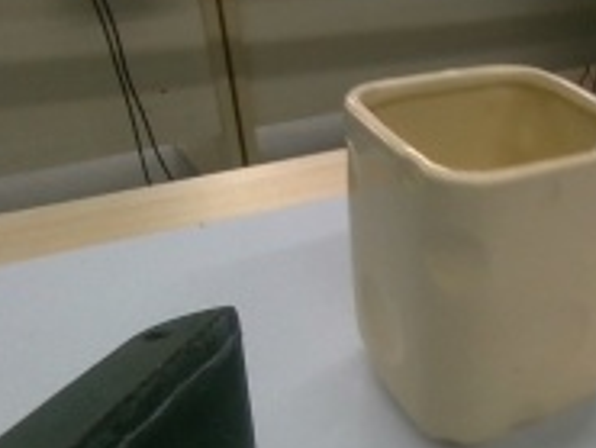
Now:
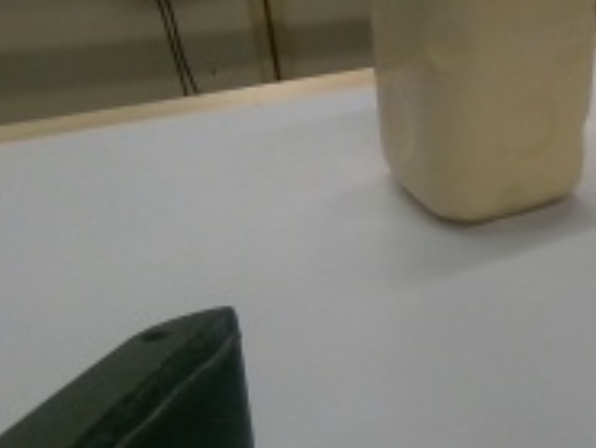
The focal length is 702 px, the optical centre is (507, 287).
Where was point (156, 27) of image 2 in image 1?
[97, 42]
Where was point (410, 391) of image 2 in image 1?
out of view
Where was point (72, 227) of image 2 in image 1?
out of view
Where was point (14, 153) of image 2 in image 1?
out of view
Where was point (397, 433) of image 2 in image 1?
out of view
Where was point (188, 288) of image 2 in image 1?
out of view
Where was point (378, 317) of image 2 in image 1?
out of view
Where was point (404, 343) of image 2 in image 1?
out of view
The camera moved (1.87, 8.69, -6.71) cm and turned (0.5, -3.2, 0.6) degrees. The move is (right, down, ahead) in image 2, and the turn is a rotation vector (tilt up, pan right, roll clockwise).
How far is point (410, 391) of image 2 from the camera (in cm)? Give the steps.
Same point in image 1: out of view, so can't triangulate
Estimated depth: about 23.2 cm
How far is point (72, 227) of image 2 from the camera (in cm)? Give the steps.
Same point in image 1: out of view, so can't triangulate
Estimated depth: about 31.4 cm
